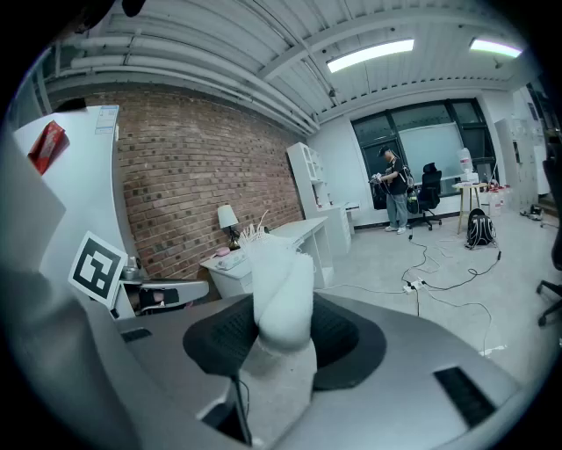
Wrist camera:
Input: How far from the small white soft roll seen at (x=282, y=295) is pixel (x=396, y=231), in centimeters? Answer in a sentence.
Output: That's roughly 318 cm.
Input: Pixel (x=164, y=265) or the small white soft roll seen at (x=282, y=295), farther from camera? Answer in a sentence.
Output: It's pixel (x=164, y=265).
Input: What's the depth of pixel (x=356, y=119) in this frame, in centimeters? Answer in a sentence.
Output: The depth is 260 cm.
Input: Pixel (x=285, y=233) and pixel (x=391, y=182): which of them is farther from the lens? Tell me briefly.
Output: Probably pixel (x=391, y=182).
